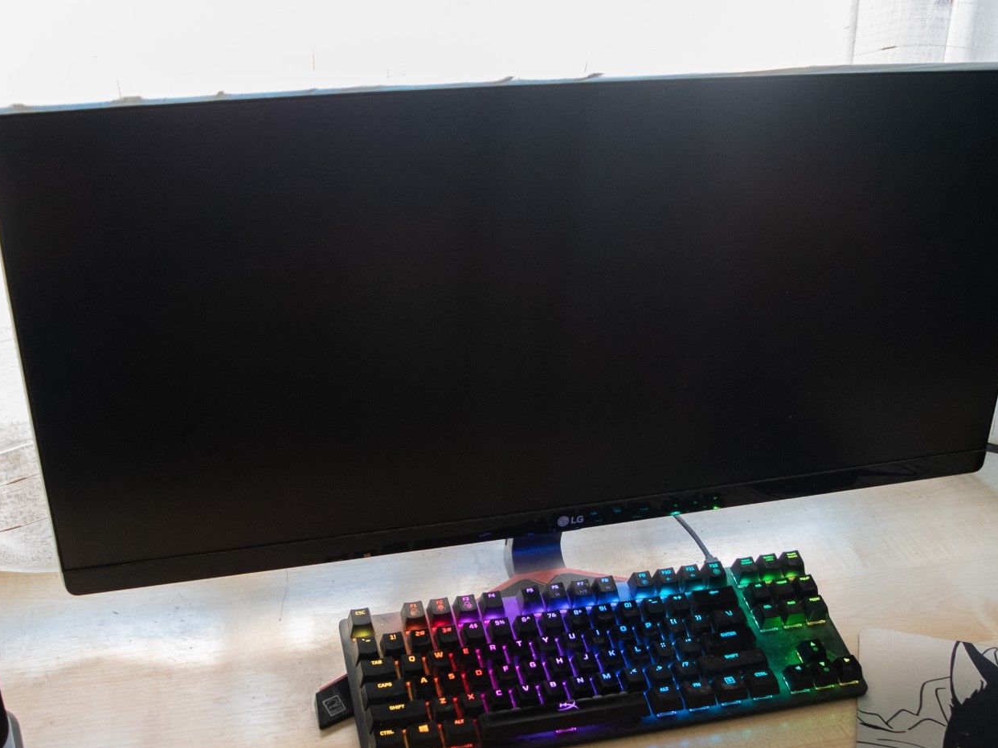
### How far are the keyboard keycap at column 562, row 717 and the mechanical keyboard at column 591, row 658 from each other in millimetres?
57 mm

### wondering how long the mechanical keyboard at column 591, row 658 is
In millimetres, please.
360 mm

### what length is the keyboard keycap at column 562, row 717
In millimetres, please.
117 mm

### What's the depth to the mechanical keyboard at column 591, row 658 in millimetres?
1035 mm

